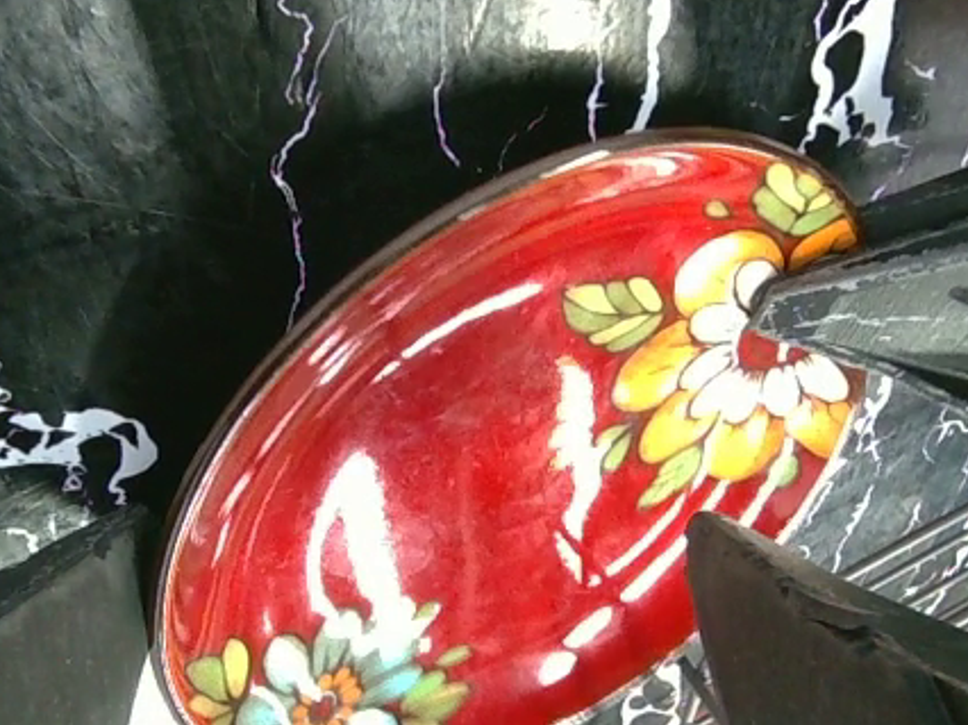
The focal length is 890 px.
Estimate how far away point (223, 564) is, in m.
0.145
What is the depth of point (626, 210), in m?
0.144
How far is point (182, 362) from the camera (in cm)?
13.6
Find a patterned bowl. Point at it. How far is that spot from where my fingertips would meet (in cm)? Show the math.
Where the fingertips would meet: at (430, 525), depth ~ 14.9 cm
Patterned bowl: at (426, 551), depth ~ 17.8 cm
Ahead = object depth - fingertip depth = 17.8 - 14.9 = 2.9 cm
Right of the fingertips ~ -0.1 cm
Down from the fingertips ~ 0.9 cm
Straight-line distance = sqrt(ahead**2 + right**2 + down**2) = sqrt(2.9**2 + (-0.1)**2 + 0.9**2) = 3.0 cm
